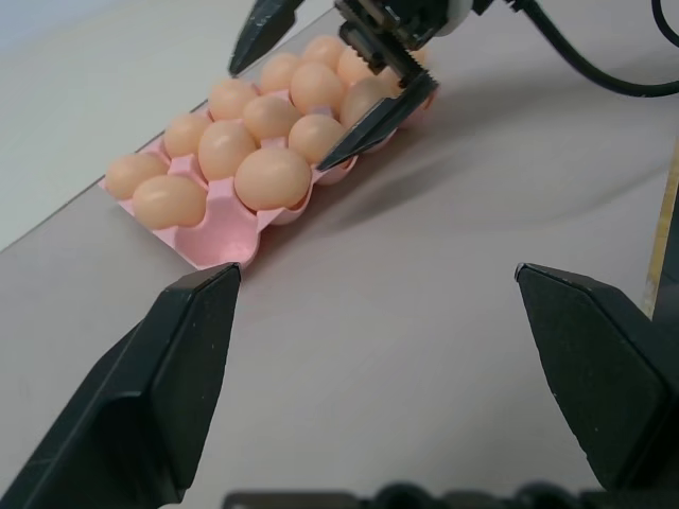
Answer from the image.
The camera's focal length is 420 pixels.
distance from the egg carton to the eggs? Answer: 0.052 meters
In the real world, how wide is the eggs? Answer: 0.051 meters
